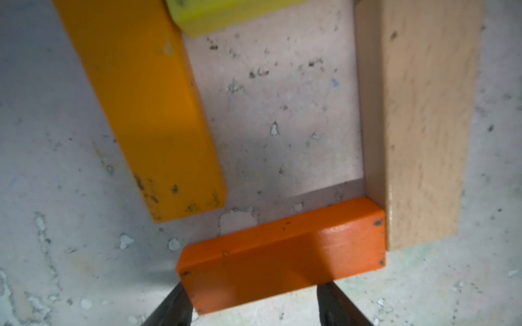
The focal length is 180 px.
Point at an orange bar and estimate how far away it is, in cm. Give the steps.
Position in the image: (282, 254)
Endpoints: (182, 284), (385, 229)
Span in the image = sqrt((385 - 182)**2 + (284 - 229)**2) = 210 px
Real span ~ 8.8 cm
Distance = focal length * real span / span in the image = 180 * 8.8 / 210 = 7.5 cm
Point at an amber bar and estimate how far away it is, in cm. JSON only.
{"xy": [141, 107], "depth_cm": 5.8}
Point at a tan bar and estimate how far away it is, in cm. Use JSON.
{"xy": [418, 127], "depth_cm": 6.4}
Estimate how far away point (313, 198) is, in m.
0.083
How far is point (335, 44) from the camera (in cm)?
6.4
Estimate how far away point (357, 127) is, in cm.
7.4
